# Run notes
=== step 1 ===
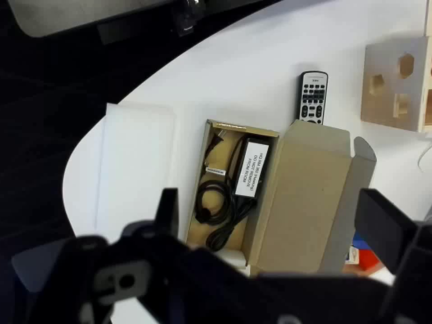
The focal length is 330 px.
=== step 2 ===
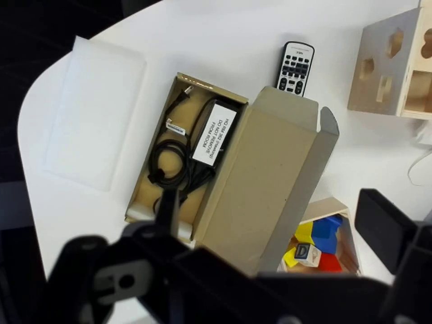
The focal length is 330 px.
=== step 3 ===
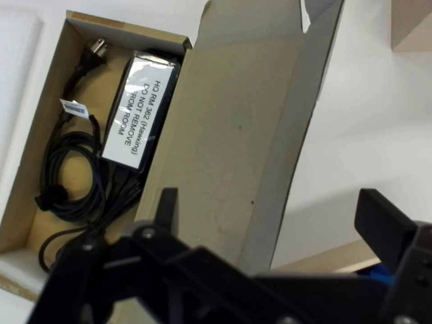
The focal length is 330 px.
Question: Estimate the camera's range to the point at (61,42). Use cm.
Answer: 30.7 centimetres

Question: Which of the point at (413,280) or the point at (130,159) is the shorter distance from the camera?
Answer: The point at (413,280)

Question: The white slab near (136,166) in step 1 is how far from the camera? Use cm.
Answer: 58.1 centimetres

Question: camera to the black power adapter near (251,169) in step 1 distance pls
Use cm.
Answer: 59.1 centimetres

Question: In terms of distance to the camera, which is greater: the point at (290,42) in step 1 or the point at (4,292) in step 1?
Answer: The point at (4,292) in step 1

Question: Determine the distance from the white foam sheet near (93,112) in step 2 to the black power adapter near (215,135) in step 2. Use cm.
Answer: 21.0 centimetres

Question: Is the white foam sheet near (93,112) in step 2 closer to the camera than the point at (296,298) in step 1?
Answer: No

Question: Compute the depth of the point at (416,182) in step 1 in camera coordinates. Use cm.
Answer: 71.3 centimetres

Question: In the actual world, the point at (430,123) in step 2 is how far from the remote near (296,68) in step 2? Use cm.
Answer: 25.3 centimetres

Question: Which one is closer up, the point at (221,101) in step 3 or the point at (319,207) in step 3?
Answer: The point at (221,101) in step 3

